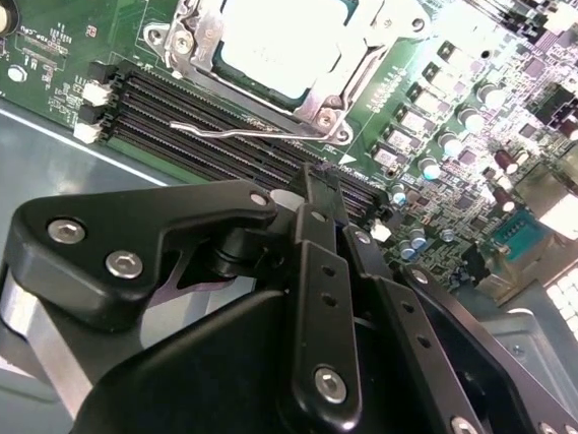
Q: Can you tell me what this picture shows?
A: A black robotic gripper with metal screws is positioned in front of a green computer motherboard with a processor socket and black memory slots.
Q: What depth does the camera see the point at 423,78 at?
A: Approx. 0.174 metres
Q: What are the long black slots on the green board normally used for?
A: They hold memory modules and connect them to the computer's motherboard.
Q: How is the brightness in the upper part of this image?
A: Very bright, partly overexposed
